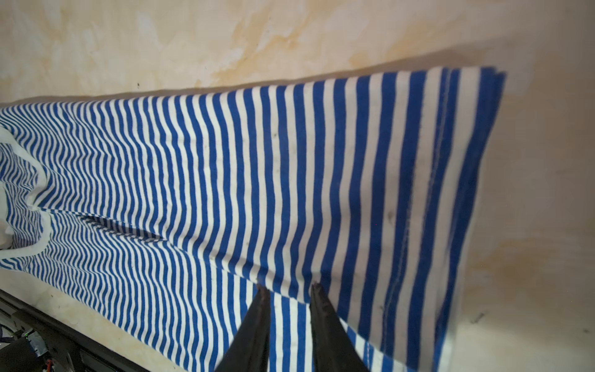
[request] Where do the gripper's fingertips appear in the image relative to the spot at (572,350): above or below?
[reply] above
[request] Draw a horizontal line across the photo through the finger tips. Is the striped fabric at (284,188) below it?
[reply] no
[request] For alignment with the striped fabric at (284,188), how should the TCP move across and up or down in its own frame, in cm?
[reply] left: 0.2cm, up: 3.0cm
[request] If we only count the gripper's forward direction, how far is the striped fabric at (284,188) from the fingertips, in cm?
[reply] about 4.0cm
